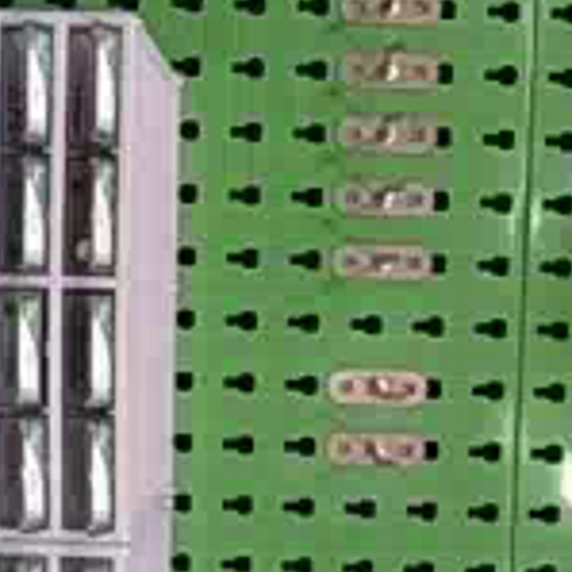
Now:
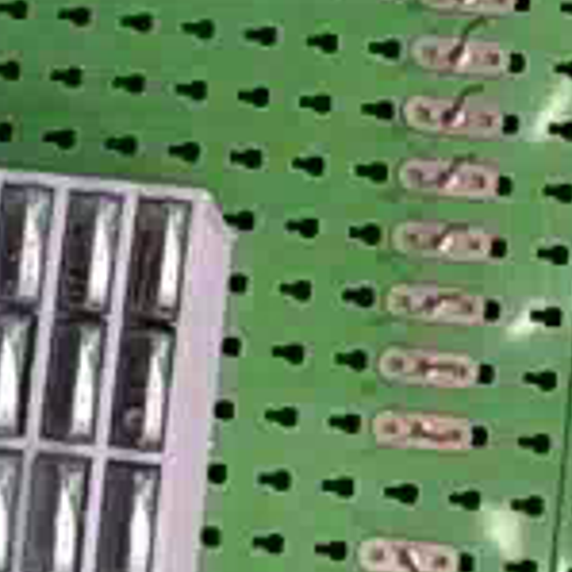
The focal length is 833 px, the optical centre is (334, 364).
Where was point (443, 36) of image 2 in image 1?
out of view
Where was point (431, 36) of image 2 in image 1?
out of view
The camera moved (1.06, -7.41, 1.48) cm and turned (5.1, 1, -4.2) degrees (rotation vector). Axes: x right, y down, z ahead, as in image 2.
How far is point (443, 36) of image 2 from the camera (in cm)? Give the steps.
Same point in image 1: out of view, so can't triangulate
Estimated depth ~ 73.2 cm
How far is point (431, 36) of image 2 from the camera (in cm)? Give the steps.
Same point in image 1: out of view, so can't triangulate
Estimated depth ~ 73.2 cm
